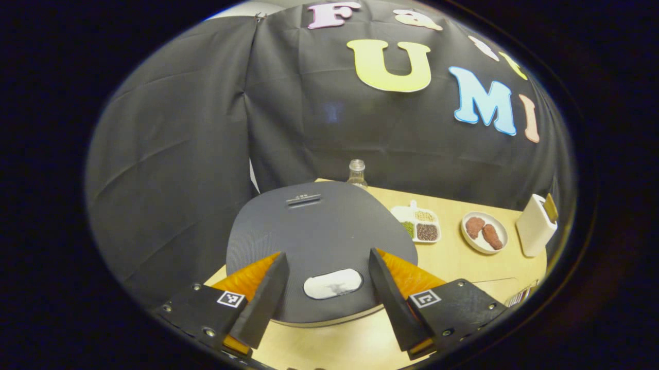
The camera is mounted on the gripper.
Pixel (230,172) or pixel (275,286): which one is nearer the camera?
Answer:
Pixel (275,286)
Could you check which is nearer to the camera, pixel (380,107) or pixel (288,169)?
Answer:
Pixel (380,107)
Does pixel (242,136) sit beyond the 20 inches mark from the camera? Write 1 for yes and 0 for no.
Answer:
1
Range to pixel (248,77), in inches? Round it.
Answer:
23 inches
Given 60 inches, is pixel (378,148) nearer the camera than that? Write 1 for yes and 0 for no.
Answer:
1
